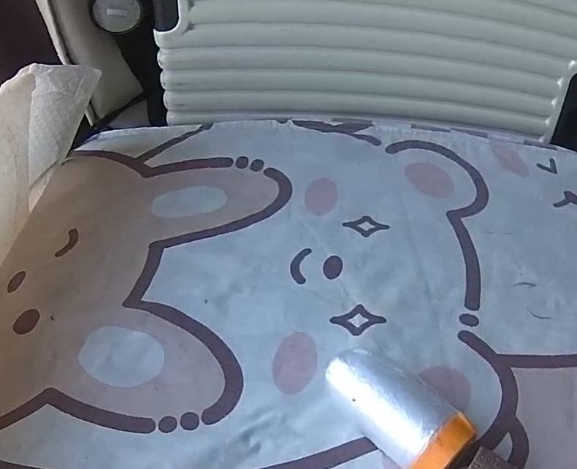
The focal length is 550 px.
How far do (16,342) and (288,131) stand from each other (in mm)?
324

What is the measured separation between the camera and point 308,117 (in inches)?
22.20

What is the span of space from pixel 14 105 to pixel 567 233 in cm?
49.1

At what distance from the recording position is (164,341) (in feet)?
1.20

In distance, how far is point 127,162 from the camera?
0.53 m

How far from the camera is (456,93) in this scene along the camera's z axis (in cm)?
53.8

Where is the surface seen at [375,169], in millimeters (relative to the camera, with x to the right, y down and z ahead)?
(81, -63, 508)

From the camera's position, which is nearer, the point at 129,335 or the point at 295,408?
the point at 295,408

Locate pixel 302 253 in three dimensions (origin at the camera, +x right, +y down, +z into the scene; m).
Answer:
(0.010, 0.015, 0.426)

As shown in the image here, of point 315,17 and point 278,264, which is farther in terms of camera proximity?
point 315,17

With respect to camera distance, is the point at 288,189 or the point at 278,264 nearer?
the point at 278,264

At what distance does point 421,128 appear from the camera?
547mm

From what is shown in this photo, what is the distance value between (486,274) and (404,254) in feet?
0.22

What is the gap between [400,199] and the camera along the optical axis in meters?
0.48

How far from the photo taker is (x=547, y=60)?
0.50 metres

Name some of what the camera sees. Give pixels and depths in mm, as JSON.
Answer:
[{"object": "white ribbed suitcase", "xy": [373, 43], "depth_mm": 509}, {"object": "bear-print cloth", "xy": [183, 343], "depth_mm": 363}]

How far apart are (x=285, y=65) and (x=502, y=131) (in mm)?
240

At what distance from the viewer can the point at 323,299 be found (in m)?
0.39
